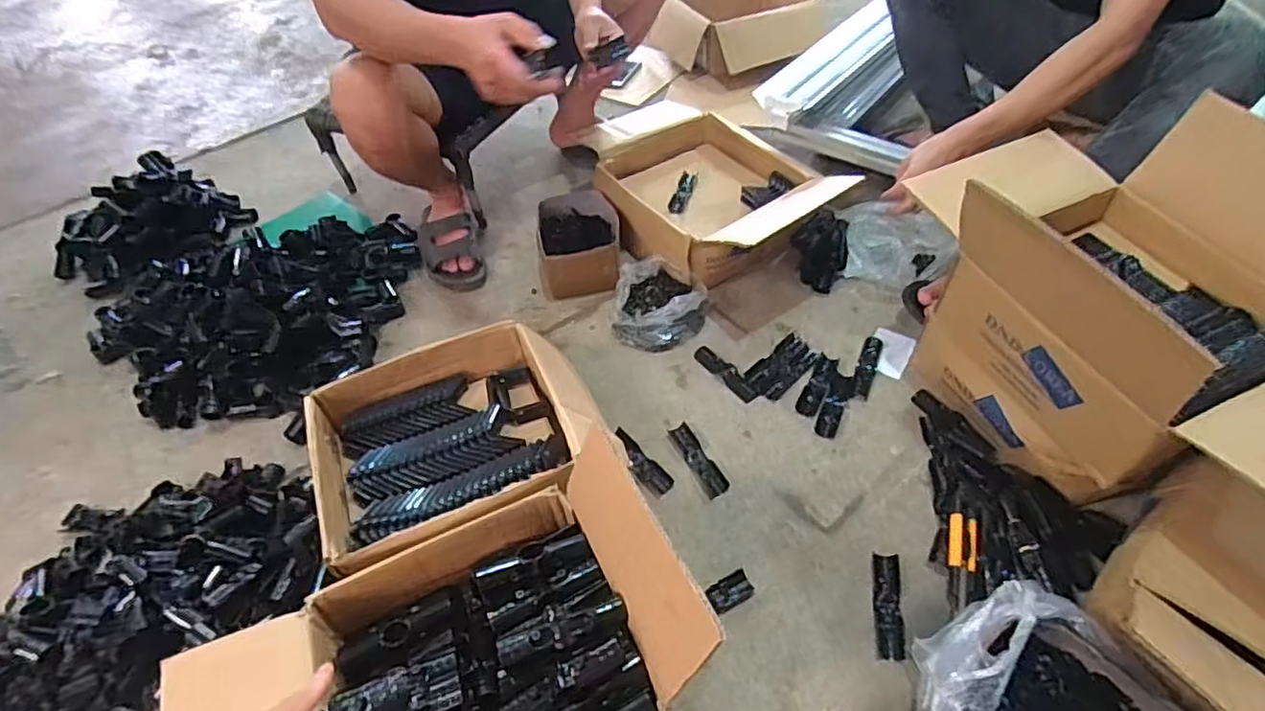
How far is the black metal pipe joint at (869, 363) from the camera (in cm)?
104.5
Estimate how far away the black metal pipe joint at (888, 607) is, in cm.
79.2
